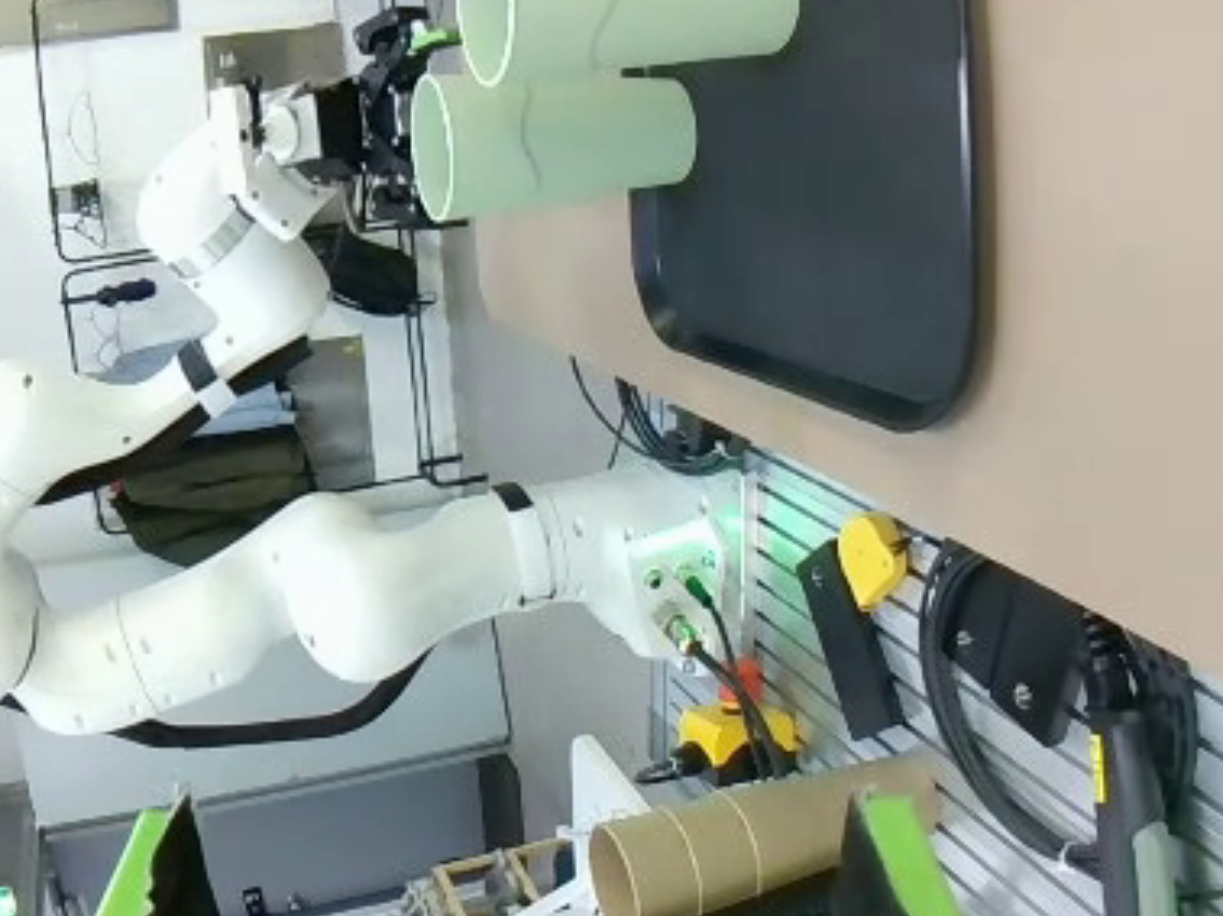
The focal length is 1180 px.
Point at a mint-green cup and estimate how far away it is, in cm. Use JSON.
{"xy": [554, 140], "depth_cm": 64.1}
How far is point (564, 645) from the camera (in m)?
3.967
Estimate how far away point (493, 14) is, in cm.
55.9
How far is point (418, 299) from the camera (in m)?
4.343
